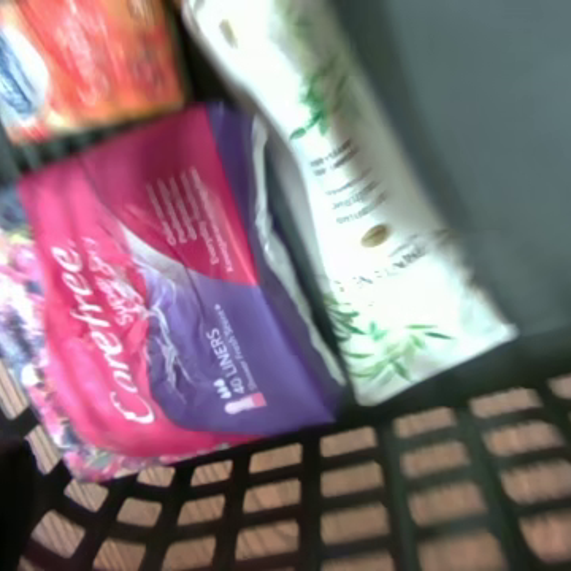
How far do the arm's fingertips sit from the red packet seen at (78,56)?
18.1 cm
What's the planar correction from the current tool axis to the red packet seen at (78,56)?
left: 8.5 cm, up: 6.5 cm
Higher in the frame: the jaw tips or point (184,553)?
the jaw tips
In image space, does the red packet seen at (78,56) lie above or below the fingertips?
above
